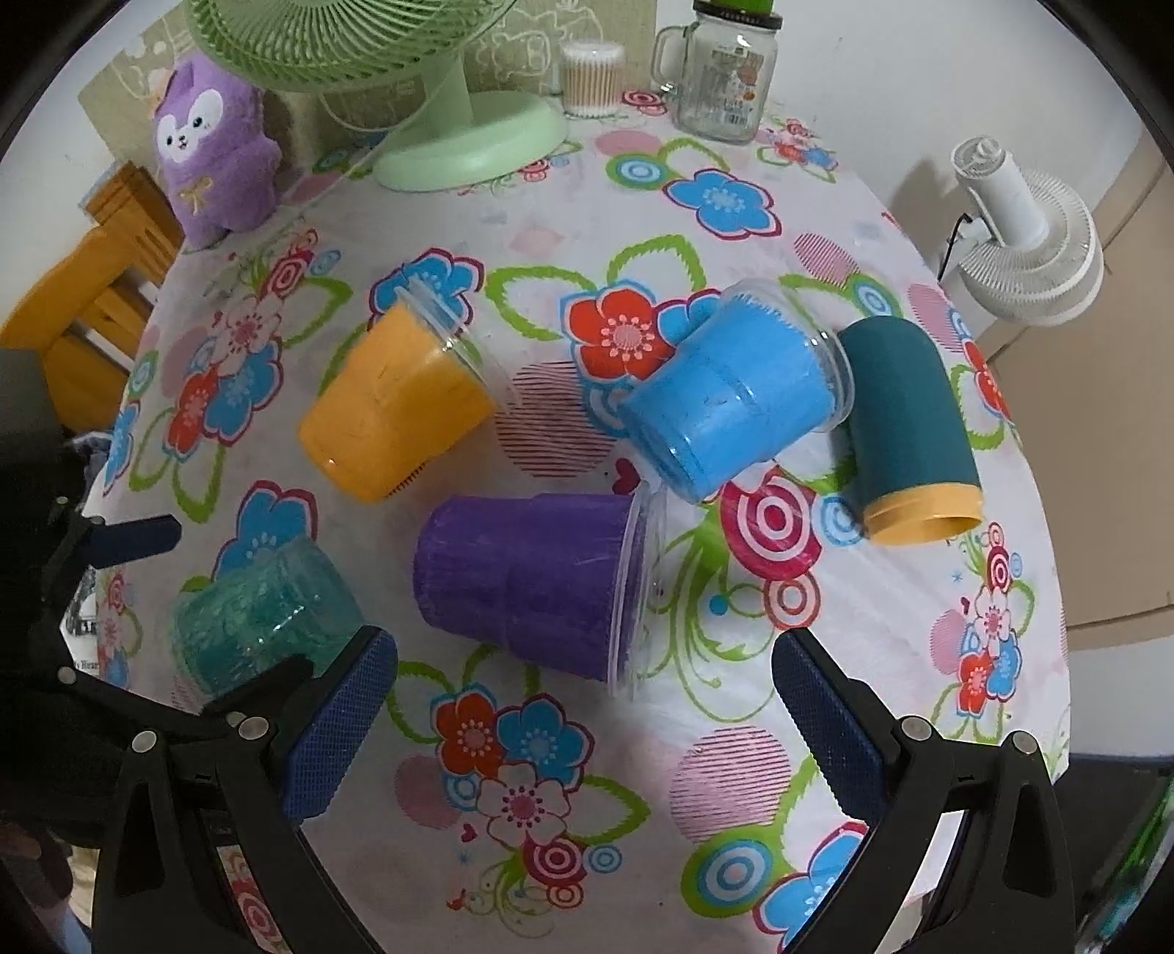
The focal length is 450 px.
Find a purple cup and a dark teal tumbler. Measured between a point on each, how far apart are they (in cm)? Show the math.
Purple cup: at (535, 579), depth ≈ 13.2 cm
Dark teal tumbler: at (910, 425), depth ≈ 16.0 cm
Offset in the image plane ≈ 16.9 cm
Depth offset = 16.0 - 13.2 = 2.8 cm
Distance = √(offset in the image plane² + depth offset²) = √(16.9² + 2.8²) = 17.1 cm
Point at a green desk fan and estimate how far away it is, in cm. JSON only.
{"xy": [469, 139], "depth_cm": 27.1}
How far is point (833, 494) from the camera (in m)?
0.20
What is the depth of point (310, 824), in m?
0.16
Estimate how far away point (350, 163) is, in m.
0.31
